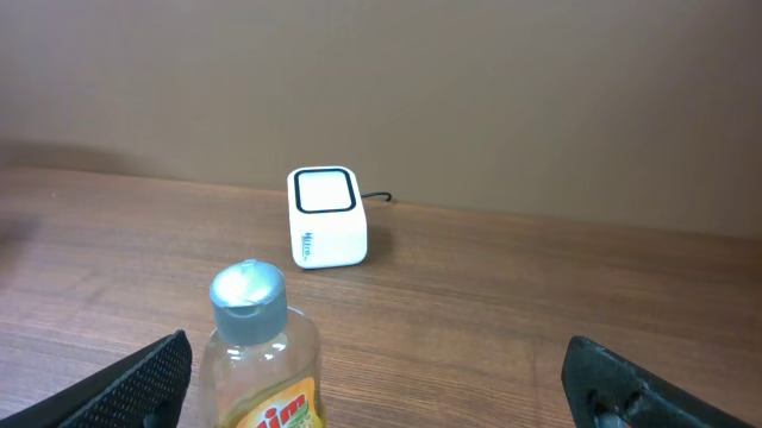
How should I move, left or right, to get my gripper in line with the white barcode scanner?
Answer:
left
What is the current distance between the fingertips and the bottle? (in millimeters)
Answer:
approximately 95 mm
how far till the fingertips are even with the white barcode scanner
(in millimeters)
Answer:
approximately 350 mm
